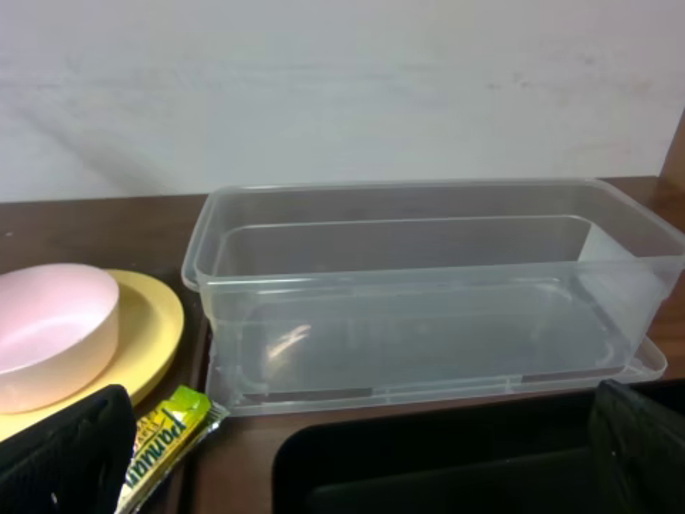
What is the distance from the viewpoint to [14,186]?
575mm

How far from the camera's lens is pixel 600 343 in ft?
1.051

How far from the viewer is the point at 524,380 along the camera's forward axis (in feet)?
1.030

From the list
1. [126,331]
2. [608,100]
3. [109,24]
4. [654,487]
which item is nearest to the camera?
[654,487]

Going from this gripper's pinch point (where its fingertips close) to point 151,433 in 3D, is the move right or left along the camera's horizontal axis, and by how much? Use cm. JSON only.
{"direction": "left", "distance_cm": 10.6}

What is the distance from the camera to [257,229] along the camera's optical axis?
0.355 metres

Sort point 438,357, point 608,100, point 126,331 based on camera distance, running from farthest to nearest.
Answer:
1. point 608,100
2. point 126,331
3. point 438,357

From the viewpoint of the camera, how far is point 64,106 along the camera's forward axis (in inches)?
20.99

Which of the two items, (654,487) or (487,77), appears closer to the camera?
(654,487)

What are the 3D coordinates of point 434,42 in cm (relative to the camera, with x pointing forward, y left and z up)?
(53.9, -10.9, 25.3)

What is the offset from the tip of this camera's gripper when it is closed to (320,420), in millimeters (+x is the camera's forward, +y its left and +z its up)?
(196, 16, -68)

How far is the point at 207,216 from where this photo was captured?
0.310 metres

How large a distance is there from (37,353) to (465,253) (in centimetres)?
34.1

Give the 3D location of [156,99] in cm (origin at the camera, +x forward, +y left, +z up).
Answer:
(53.9, 21.6, 18.4)

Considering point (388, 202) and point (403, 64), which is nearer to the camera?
point (388, 202)

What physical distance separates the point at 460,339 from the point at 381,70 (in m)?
0.371

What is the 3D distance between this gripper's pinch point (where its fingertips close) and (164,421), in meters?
0.203

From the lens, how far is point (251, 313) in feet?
0.879

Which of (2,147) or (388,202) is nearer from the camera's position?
(388,202)

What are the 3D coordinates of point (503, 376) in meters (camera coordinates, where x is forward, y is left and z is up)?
(0.317, -0.111, -0.082)

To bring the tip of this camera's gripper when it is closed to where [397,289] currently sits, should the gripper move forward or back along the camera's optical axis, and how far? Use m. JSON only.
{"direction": "forward", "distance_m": 0.171}

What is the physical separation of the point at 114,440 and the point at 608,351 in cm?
33.4

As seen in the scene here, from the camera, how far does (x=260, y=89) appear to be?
545 millimetres

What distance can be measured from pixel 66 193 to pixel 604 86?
0.702 metres

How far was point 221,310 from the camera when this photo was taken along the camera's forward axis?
265mm

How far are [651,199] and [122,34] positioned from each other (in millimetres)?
670

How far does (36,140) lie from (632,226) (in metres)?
0.624
